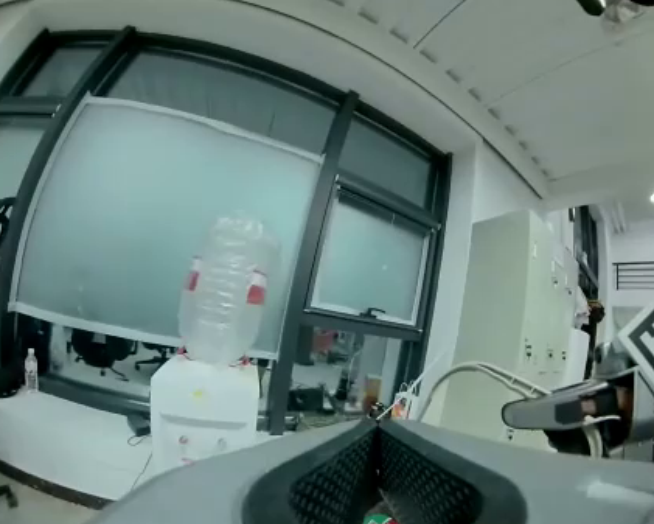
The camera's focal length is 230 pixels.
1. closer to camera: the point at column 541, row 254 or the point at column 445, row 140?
The point at column 541, row 254.
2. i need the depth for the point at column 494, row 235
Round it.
120 cm.
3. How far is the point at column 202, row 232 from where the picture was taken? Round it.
122 cm.
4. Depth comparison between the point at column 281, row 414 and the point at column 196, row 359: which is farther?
The point at column 281, row 414.
